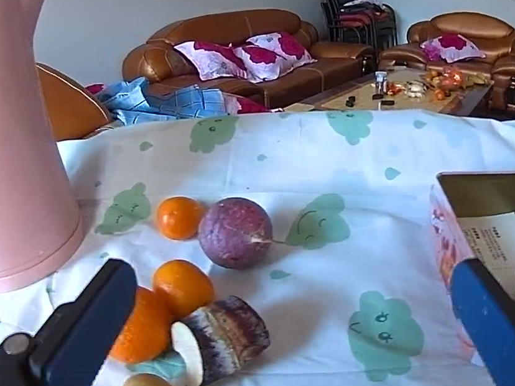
If one person said the tall pink kettle is left of the purple fruit near x=235, y=229 and another said the purple fruit near x=235, y=229 is left of the tall pink kettle, which claim would be wrong, the first claim or the second claim? -> the second claim
Nudging the tall pink kettle so it sits further from the image's vertical centre line means moving it which way, left or right? -> left
